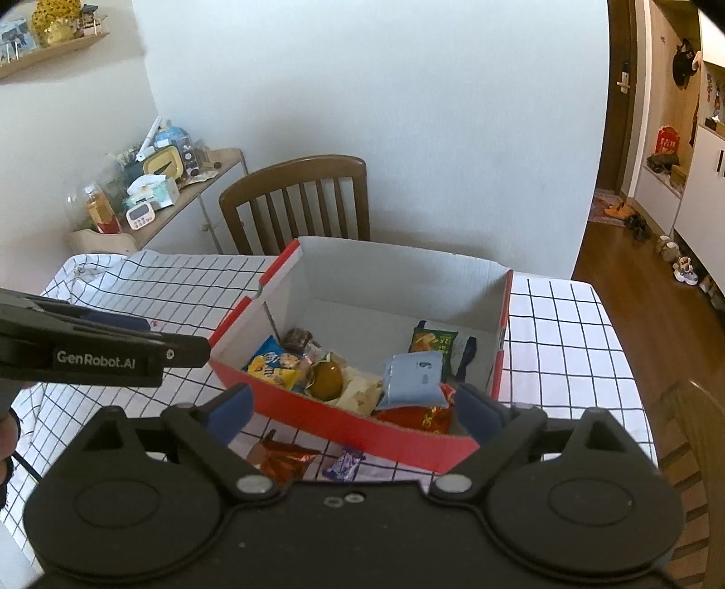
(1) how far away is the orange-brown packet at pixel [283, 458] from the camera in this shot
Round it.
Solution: That's 29 cm.
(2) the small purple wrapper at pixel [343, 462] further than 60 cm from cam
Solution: no
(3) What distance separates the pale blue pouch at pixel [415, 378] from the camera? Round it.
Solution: I'd say 29 cm.
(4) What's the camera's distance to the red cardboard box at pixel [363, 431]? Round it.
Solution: About 27 cm.
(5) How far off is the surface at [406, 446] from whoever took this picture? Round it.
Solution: 26 cm or so.
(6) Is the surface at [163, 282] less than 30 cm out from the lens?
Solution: no
